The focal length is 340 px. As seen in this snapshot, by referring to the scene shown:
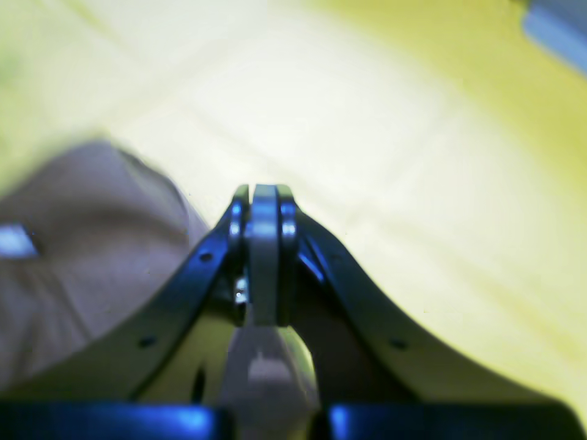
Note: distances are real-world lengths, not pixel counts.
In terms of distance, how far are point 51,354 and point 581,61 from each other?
576 millimetres

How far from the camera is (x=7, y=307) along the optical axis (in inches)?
8.17

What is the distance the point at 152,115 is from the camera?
0.923 ft

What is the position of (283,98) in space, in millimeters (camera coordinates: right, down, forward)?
(-10, -112, 310)

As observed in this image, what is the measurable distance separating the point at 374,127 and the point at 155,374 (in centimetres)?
30.1

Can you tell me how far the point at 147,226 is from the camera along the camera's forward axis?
243mm

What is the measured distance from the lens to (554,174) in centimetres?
32.4

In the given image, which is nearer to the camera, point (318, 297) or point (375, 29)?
point (318, 297)

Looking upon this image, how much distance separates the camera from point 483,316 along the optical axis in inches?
10.28

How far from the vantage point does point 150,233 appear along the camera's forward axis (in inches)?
9.53

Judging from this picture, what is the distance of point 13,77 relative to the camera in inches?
10.74

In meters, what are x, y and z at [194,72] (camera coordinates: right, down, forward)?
(-0.093, -0.138, 0.306)

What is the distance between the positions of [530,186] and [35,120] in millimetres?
431

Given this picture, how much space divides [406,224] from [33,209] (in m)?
0.288

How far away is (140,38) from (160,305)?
33.4cm

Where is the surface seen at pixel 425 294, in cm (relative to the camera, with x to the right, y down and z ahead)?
(9.9, 5.6, 26.0)

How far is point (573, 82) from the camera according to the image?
14.87 inches

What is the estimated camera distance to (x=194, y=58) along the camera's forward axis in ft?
1.025

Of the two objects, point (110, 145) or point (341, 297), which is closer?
point (341, 297)

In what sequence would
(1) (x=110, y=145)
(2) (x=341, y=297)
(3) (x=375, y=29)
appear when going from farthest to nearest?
(3) (x=375, y=29), (1) (x=110, y=145), (2) (x=341, y=297)

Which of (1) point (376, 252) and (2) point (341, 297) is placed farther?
(1) point (376, 252)

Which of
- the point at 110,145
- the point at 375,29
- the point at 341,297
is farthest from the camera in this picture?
the point at 375,29

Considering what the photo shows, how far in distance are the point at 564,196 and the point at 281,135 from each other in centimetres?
25.8
